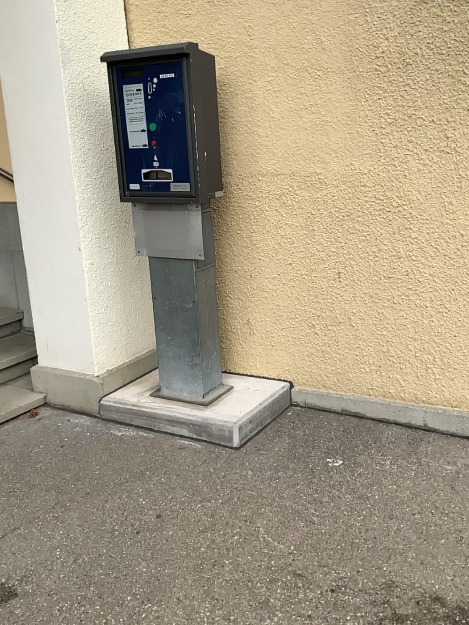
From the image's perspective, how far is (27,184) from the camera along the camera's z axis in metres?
3.41

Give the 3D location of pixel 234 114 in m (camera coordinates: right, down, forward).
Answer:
(0.00, -0.97, 3.27)

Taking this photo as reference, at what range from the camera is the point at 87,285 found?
133 inches

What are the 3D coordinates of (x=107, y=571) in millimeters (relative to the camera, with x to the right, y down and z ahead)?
(-429, 872, 2341)

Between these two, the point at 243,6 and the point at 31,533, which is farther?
the point at 243,6

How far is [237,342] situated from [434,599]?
5.79 feet

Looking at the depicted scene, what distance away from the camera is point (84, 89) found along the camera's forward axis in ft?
10.3

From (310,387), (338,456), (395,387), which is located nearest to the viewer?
(338,456)

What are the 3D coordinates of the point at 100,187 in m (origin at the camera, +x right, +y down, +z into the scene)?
(-0.66, -0.62, 3.33)

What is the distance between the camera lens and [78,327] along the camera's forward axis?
342 centimetres

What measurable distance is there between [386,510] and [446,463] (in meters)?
0.46

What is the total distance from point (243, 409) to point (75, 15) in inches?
79.1

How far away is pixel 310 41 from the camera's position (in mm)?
2977

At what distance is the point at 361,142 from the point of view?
2.99 m

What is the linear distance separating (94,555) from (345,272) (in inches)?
64.6

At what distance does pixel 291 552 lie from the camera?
2385 millimetres

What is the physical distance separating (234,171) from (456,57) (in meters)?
1.18

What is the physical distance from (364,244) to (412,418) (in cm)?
86

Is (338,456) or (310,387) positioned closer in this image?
(338,456)

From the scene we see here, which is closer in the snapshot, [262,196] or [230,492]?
[230,492]

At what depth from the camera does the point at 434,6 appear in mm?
2676

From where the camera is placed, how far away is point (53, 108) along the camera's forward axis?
319cm

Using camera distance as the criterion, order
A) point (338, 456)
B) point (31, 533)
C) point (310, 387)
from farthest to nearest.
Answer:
point (310, 387) → point (338, 456) → point (31, 533)
